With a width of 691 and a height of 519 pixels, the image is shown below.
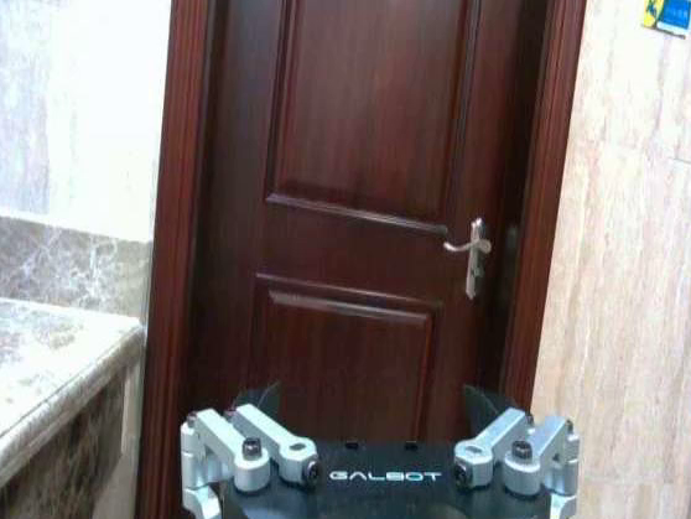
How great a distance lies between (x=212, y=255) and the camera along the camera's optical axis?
87.9 centimetres

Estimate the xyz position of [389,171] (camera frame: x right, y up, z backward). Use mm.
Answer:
(102, 153, -933)

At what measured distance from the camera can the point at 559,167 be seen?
2.840 ft

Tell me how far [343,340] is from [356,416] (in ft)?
0.500

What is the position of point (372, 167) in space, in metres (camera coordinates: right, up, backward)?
(0.061, 0.158, -0.925)

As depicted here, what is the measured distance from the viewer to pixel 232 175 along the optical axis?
0.874m

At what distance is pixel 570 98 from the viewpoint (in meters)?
0.857

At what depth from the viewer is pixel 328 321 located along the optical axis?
0.943m

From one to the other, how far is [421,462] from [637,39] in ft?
3.466

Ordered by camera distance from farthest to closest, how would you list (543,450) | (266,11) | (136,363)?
(266,11), (136,363), (543,450)

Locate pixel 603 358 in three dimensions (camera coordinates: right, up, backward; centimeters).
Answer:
(61.1, -17.6, -93.6)

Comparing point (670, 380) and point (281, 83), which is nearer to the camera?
point (281, 83)

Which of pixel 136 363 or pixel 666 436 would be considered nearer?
pixel 136 363

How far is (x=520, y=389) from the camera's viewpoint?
0.890m

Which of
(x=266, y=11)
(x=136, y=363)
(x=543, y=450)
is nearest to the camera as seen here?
(x=543, y=450)

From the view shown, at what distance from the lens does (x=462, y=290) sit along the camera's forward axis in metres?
0.987

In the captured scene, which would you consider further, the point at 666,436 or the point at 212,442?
the point at 666,436

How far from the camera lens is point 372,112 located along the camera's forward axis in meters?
0.915

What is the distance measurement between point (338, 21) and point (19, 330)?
73.4 cm

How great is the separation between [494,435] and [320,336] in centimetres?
80.3

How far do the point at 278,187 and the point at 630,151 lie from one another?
0.805 meters

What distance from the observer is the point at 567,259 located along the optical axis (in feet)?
2.976

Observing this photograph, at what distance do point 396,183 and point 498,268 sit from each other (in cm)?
28.9
